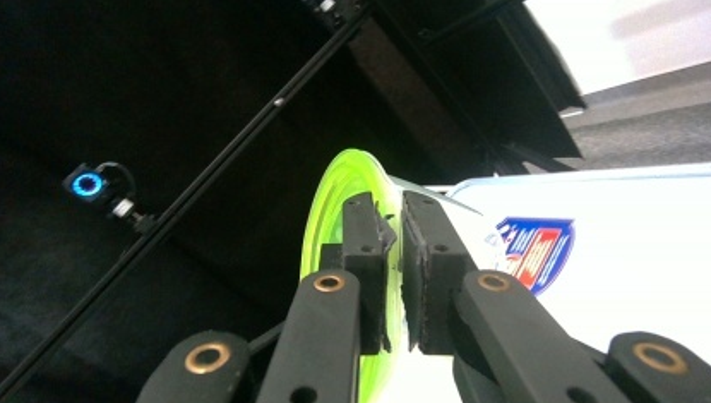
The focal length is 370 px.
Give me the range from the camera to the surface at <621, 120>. 62.5 inches
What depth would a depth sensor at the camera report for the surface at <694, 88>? 54.1 inches
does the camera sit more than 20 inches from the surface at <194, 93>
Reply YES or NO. YES
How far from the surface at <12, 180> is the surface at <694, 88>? 86.6 inches
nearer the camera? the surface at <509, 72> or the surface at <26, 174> the surface at <26, 174>
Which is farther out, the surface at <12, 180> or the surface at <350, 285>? the surface at <12, 180>
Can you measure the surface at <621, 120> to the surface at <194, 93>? 66.5 inches
